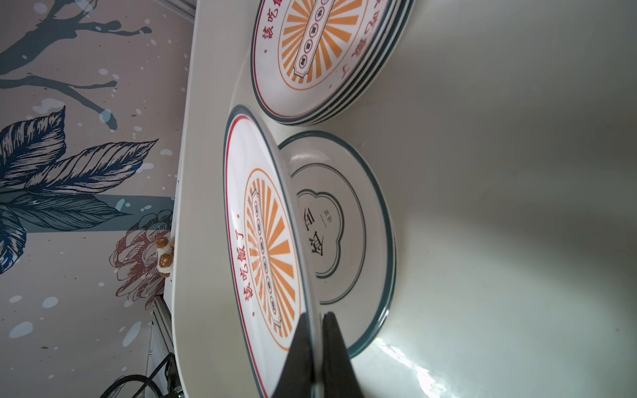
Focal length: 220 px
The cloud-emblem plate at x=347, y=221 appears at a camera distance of 17.8 cm.
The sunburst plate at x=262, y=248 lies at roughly 16.6 cm from the camera.
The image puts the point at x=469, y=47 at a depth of 13.5 cm.
